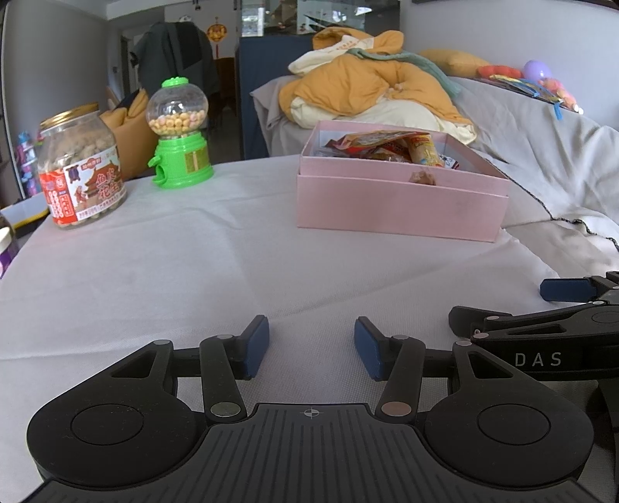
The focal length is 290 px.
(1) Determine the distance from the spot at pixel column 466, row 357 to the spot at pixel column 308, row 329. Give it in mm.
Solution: Roughly 104 millimetres.
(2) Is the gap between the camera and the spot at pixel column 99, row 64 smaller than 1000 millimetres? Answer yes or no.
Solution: No.
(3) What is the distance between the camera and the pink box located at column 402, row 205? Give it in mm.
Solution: Roughly 243 millimetres.
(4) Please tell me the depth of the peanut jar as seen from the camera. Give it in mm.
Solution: Roughly 245 millimetres.
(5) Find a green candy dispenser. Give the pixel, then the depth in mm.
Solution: column 180, row 136, 336 millimetres
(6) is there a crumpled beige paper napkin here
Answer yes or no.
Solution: No.
